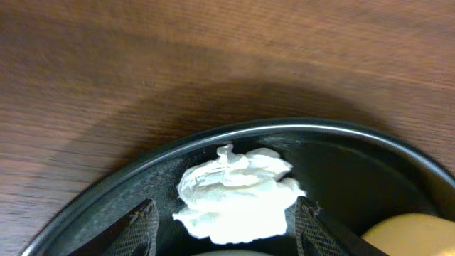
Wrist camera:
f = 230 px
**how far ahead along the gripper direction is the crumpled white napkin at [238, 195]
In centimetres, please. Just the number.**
2.5

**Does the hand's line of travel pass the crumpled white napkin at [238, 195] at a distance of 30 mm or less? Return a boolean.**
True

